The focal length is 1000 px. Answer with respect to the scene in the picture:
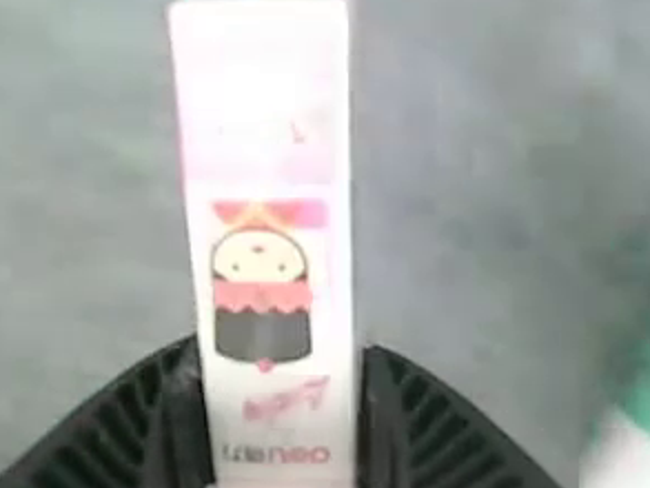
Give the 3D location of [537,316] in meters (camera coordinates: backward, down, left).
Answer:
(-0.232, 0.017, -0.050)

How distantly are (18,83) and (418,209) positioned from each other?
0.090 m

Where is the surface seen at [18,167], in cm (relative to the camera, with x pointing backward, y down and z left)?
(-21.5, -1.6, 6.5)

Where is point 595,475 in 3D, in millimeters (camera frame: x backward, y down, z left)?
(-241, 56, -65)

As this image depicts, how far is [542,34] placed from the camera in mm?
218

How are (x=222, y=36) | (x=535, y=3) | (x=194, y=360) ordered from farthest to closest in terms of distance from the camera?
(x=535, y=3) → (x=194, y=360) → (x=222, y=36)

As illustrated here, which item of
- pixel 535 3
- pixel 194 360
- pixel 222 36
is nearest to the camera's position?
pixel 222 36

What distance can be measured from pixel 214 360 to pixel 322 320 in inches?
0.57

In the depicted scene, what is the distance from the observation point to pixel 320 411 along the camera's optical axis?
12.5cm

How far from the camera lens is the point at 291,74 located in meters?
0.106

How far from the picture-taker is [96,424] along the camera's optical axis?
0.113 metres

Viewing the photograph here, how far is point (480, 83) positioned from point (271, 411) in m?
0.118

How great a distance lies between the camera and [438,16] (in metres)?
0.216

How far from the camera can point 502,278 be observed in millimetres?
229

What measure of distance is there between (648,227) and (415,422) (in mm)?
131

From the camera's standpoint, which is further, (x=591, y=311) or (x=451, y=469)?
(x=591, y=311)

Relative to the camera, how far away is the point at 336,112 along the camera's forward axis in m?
0.108

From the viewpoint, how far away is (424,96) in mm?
219

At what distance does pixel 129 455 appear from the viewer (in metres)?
0.112

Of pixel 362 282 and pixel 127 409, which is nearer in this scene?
pixel 127 409

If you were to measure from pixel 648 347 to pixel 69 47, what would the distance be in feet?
0.485

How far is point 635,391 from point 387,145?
8.5 cm

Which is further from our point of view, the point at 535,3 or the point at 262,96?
the point at 535,3
